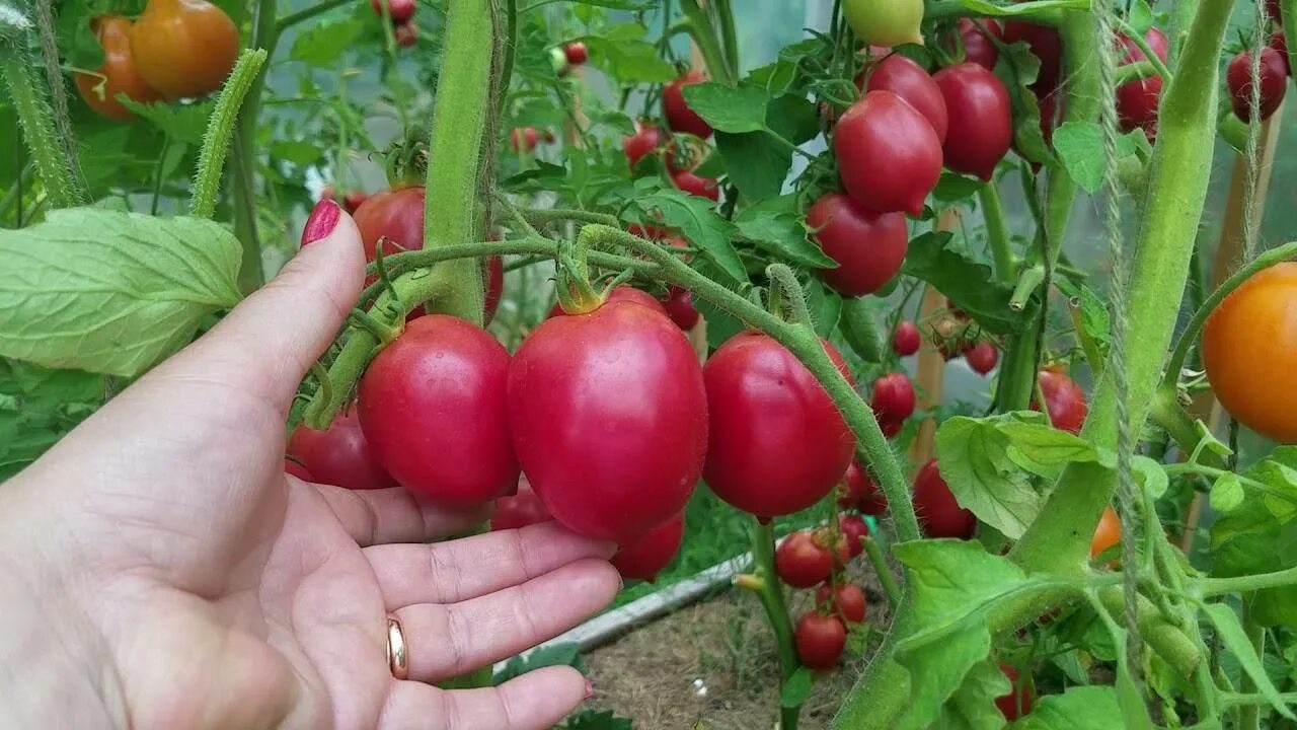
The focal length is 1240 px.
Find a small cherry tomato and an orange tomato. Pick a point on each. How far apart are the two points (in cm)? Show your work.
Small cherry tomato: pixel (940, 507), depth: about 67.5 cm
Orange tomato: pixel (115, 73), depth: about 67.0 cm
Gap in the image plane: about 50.6 cm
Depth gap = 67.5 - 67.0 = 0.5 cm
Distance = sqrt(gap in the image plane^2 + depth gap^2) = sqrt(50.6^2 + 0.5^2) = 50.6 cm
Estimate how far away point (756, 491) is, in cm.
45.3
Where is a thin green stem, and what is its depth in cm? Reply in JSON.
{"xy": [222, 133], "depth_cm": 41.9}
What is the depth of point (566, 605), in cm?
49.2
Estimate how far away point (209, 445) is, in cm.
41.7
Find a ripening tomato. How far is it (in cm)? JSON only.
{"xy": [610, 419], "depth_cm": 40.5}
